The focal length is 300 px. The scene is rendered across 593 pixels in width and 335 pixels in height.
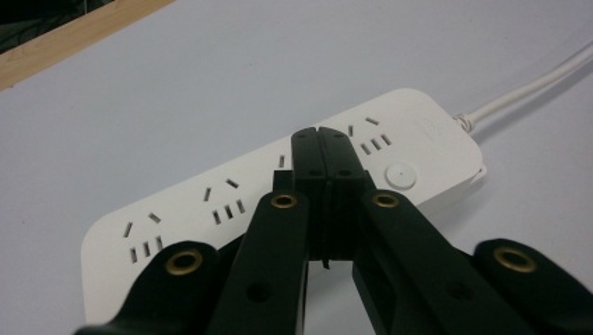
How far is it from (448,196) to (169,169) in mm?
173

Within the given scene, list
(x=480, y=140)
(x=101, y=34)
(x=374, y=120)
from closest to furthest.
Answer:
(x=374, y=120) → (x=480, y=140) → (x=101, y=34)

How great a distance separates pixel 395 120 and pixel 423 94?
0.027m

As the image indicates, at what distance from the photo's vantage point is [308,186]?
0.082 meters

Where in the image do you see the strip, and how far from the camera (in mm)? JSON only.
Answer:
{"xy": [210, 210], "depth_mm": 153}

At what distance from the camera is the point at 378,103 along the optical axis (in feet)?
0.586

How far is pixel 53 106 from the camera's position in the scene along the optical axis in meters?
0.251

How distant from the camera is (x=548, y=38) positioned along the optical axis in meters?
0.237

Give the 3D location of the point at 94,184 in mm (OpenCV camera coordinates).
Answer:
(-138, 12, 206)

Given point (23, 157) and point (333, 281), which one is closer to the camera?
point (333, 281)

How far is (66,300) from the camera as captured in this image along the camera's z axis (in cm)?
16.6

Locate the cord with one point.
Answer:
(530, 87)

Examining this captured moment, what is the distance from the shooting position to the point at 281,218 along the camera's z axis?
7.0cm

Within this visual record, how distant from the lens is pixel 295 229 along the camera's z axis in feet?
0.218

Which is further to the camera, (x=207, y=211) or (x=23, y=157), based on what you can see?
(x=23, y=157)

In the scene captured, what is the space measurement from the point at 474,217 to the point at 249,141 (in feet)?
0.482

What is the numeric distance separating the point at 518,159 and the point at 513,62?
91 millimetres

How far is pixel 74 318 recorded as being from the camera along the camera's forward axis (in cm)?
16.1

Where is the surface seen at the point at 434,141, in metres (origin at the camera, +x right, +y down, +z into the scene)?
(0.073, -0.014, 0.161)
